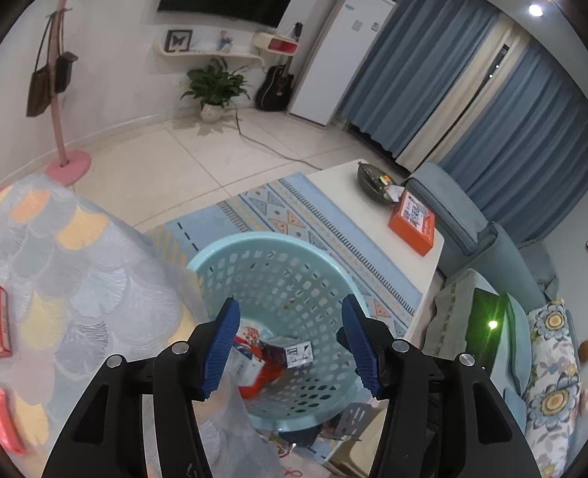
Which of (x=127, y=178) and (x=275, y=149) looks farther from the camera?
(x=275, y=149)

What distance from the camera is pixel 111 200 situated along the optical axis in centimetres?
93.5

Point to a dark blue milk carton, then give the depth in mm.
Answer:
(291, 352), 359 mm

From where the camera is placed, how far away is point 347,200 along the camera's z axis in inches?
37.11

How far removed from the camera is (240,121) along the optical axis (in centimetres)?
184.3

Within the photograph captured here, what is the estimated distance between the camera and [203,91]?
1381mm

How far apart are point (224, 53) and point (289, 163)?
3.421 feet

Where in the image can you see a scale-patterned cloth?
(62, 266)

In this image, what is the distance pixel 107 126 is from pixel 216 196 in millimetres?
1039

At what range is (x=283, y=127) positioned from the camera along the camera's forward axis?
205.7 centimetres

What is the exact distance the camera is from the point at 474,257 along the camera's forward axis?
129.2 cm

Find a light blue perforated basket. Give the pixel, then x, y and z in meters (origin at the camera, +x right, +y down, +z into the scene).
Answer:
[230,253], at (-0.088, 0.020, 0.320)

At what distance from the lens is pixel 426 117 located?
1.892 m

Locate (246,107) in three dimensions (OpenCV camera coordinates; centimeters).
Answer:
(-46.7, -130.6, 203.7)

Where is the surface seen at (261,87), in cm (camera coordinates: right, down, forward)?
(-31.5, -149.1, 196.5)

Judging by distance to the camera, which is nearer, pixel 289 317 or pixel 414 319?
pixel 289 317

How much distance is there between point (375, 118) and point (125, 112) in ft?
7.815

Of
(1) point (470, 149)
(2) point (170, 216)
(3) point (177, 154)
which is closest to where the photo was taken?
(2) point (170, 216)

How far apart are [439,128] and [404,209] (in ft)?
5.439

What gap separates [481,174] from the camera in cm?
179.6
